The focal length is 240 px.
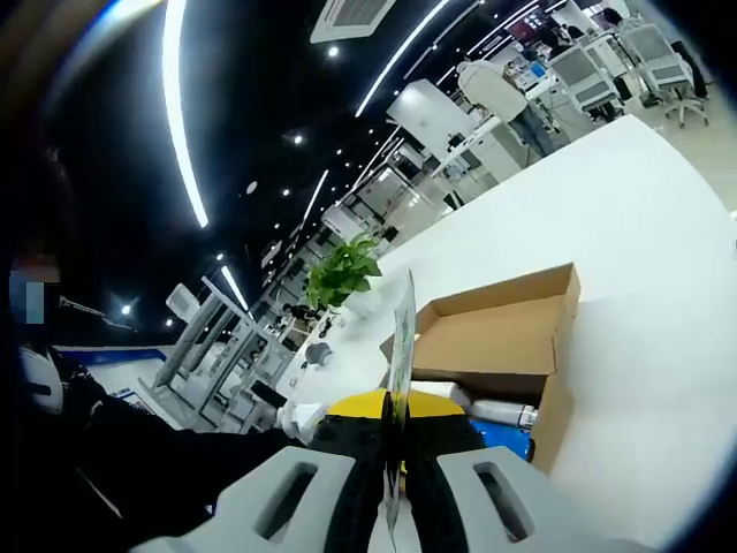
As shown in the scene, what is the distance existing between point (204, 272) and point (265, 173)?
201.7cm

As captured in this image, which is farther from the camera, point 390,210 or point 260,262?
point 390,210

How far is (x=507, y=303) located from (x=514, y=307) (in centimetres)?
2.1

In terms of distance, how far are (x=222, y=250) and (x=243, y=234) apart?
1.767ft

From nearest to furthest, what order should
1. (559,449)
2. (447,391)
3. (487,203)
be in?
(559,449) → (447,391) → (487,203)

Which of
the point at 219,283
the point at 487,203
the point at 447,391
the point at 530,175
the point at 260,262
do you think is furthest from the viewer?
the point at 260,262

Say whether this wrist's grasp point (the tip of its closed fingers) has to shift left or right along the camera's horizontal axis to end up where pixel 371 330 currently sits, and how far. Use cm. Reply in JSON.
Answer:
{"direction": "left", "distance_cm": 7.1}

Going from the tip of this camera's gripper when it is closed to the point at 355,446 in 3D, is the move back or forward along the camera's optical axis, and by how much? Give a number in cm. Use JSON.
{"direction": "back", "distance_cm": 6.4}

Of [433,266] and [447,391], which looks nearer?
[447,391]

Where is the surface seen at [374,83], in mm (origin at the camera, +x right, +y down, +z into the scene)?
(-243, -3819, 3525)

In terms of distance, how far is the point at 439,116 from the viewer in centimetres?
468.7

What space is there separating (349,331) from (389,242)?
4923 mm

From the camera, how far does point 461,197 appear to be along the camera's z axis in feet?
13.15

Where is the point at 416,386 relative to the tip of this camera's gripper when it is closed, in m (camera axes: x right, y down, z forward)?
(0.034, 0.108, 0.225)

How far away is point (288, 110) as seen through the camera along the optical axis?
268.5 centimetres

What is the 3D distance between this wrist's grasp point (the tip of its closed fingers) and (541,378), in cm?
15.1

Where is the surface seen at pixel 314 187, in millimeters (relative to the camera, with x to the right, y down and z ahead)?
(-1686, -2198, 5179)

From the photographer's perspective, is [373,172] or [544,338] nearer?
[544,338]

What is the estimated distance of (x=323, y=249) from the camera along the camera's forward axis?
5.89m

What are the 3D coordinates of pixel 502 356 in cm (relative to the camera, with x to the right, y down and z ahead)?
(13.2, 8.6, 24.8)

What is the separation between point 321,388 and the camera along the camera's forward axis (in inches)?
33.72

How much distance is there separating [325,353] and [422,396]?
3.432ft

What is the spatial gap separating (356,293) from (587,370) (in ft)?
2.74

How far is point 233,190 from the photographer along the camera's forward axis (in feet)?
9.60

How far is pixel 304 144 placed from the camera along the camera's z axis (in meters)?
3.74

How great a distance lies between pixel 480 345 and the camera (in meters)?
0.30

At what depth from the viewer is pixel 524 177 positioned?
69.9cm
